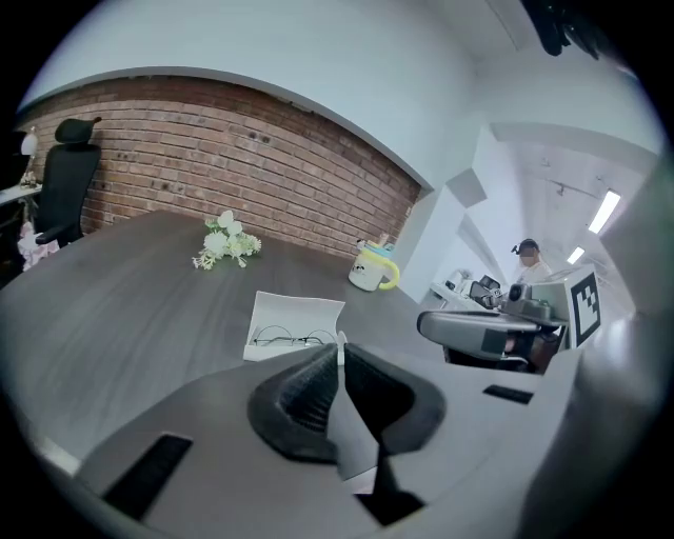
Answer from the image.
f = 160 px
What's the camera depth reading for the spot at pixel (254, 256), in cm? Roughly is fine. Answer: 46
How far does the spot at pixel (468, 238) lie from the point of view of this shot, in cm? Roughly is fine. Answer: 157
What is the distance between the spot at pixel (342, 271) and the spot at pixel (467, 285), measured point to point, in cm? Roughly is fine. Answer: 249
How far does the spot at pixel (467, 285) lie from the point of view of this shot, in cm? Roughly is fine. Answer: 210
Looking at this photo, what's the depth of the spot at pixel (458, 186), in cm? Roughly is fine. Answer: 87
